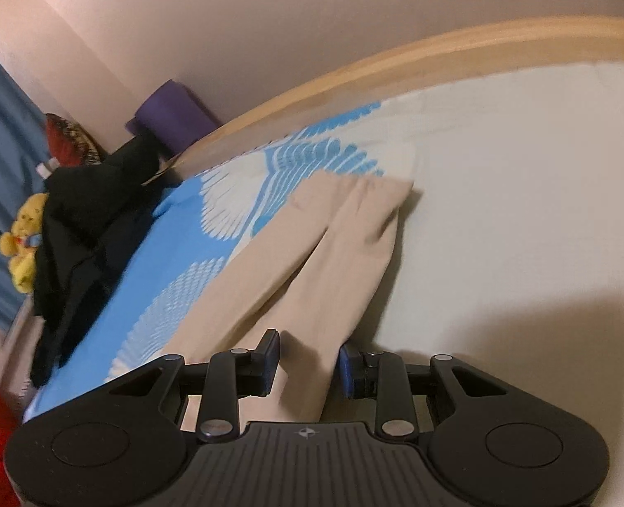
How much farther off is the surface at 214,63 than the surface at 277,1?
8.4 inches
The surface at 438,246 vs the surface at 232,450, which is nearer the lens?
the surface at 232,450
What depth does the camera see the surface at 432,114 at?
10.0 inches
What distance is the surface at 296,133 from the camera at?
15.3 inches
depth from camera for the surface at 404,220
7.9 inches
